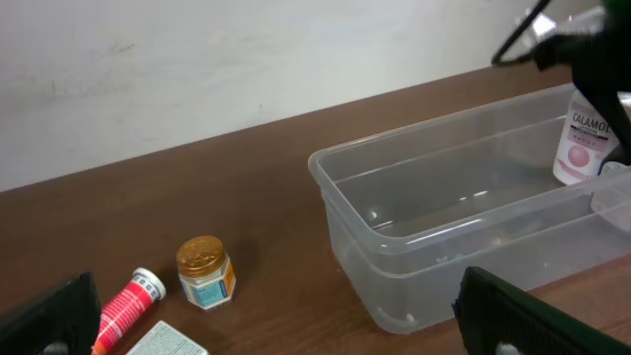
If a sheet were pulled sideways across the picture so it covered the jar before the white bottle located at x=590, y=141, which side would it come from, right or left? left
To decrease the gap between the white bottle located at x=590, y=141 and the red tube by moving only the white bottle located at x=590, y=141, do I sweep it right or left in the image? left
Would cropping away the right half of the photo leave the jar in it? yes
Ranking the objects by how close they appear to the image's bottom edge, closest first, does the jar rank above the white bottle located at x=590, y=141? yes
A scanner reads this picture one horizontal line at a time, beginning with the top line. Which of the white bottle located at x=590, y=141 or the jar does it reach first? the white bottle
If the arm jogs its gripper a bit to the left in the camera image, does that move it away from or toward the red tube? toward
